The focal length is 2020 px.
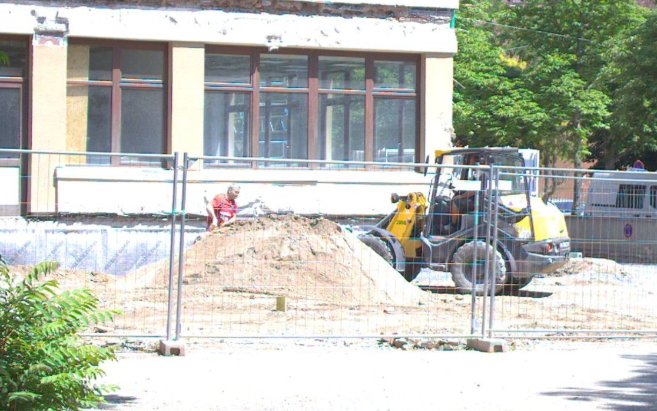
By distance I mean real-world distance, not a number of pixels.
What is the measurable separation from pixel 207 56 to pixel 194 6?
3.46 ft

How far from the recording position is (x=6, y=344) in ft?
39.4

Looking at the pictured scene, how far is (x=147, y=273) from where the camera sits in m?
32.8

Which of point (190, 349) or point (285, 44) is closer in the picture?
point (190, 349)

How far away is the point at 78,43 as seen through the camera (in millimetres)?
39891

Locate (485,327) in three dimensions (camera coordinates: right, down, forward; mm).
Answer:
(2003, 1540, 25663)

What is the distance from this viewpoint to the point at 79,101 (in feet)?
131

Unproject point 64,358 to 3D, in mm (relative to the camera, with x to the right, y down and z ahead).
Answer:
(-1571, 900, 12079)

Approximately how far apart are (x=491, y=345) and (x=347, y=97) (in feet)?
89.1

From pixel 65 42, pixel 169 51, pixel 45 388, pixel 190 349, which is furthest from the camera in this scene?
pixel 169 51

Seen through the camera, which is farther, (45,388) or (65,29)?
(65,29)

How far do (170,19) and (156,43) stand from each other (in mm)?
566

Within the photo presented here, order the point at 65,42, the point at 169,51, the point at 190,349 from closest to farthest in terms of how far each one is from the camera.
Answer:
the point at 190,349 < the point at 65,42 < the point at 169,51

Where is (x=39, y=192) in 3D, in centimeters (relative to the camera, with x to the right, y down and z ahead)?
(-565, -25, 3981)

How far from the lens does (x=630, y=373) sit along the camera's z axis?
19.1m

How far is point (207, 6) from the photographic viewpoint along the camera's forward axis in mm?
41113

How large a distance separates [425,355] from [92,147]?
66.6ft

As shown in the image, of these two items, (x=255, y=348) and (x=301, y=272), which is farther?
(x=301, y=272)

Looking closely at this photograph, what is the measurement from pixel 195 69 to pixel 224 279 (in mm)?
10274

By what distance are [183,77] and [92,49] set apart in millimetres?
1979

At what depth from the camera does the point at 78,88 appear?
39.9 meters

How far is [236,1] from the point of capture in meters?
41.5

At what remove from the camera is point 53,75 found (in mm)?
39684
